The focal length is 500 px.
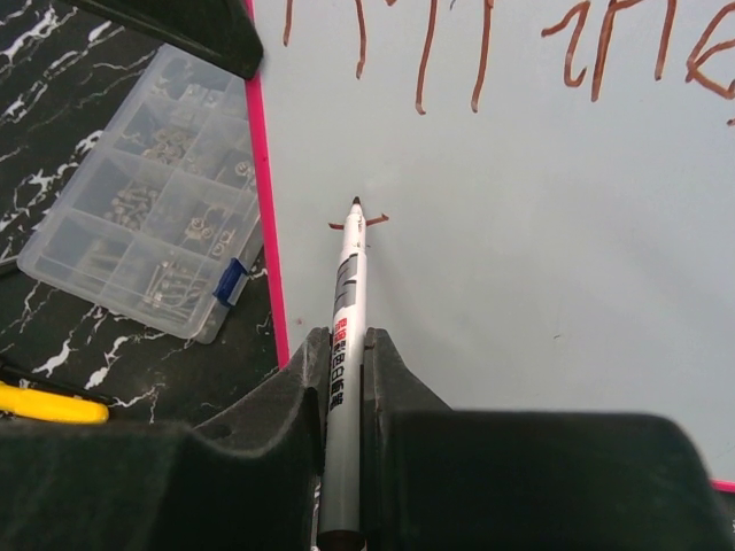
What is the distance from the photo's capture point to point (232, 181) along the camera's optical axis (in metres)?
0.34

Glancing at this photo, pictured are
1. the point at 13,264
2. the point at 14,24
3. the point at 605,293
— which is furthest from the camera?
the point at 14,24

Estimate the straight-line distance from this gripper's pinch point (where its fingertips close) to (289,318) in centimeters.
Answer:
9.7

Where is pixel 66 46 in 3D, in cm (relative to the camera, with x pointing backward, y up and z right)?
(-45.1, 20.7, -27.2)

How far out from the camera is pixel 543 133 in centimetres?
17.4

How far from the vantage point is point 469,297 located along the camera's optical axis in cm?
21.7

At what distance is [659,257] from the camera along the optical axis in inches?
7.45

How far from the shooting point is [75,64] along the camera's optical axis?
44.1cm

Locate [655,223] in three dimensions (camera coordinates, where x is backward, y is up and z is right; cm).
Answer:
(-18.3, 1.9, 10.7)

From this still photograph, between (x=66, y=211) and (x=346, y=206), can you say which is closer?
(x=346, y=206)

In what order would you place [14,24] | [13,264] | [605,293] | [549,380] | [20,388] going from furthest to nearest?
[14,24] → [13,264] → [20,388] → [549,380] → [605,293]

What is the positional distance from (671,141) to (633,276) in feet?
0.18

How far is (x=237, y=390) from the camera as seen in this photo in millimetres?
317

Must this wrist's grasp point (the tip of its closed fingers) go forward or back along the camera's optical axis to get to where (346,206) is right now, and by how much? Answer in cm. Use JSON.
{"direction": "forward", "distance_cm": 5.4}

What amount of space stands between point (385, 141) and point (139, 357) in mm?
239

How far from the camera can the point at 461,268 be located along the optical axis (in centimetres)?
20.9

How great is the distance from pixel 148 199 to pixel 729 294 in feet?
1.07

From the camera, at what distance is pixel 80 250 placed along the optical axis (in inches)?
12.62

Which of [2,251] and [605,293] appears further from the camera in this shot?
[2,251]

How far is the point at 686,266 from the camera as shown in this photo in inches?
7.45

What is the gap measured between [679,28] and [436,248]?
0.11 m

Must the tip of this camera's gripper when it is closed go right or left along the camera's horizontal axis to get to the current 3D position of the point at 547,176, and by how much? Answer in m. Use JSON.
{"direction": "right", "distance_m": 0.071}

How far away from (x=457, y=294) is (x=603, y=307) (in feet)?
0.20

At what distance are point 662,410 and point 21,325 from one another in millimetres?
401

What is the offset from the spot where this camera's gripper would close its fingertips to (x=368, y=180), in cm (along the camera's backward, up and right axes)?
(-4.6, 5.6, 0.6)

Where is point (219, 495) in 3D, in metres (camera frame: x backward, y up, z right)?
(-0.041, -0.018, -0.012)

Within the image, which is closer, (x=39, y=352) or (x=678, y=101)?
(x=678, y=101)
